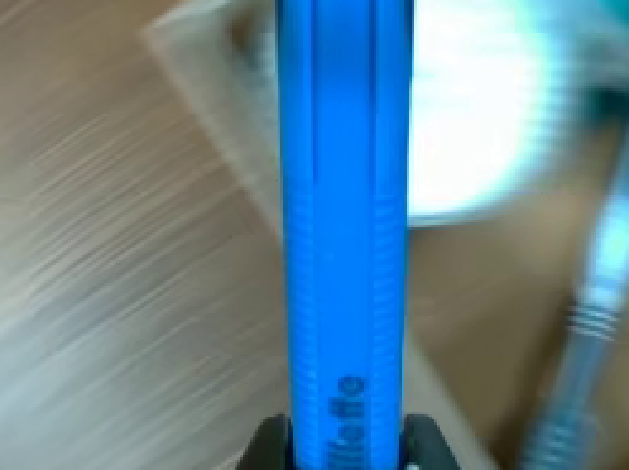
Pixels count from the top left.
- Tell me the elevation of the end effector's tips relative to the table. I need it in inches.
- 7.8in
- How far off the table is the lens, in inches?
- 11.6in
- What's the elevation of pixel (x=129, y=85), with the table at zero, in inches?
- 0.0in
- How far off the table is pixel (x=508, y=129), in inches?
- 3.1in
